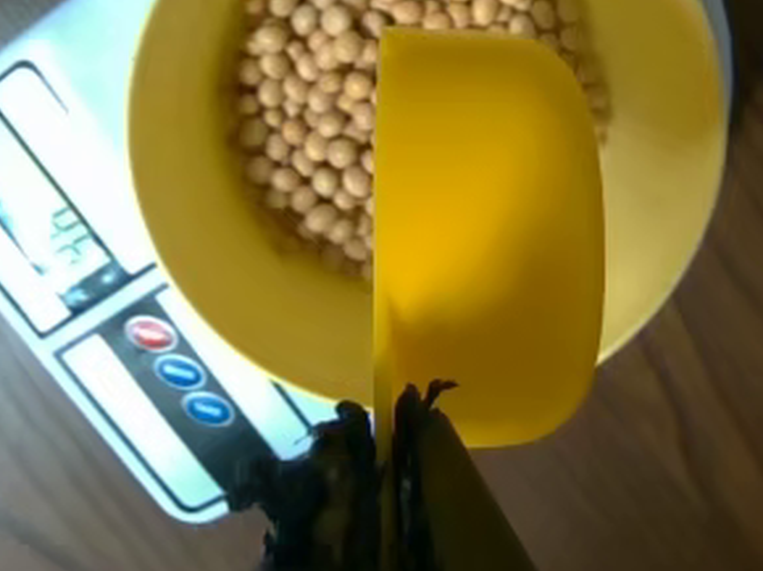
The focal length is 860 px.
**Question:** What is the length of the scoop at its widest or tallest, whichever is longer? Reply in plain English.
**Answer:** About 6.1 cm.

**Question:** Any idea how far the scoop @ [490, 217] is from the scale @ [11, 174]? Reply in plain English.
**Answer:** Around 17.0 cm, point to point.

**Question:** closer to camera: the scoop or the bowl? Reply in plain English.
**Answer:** Going with the scoop.

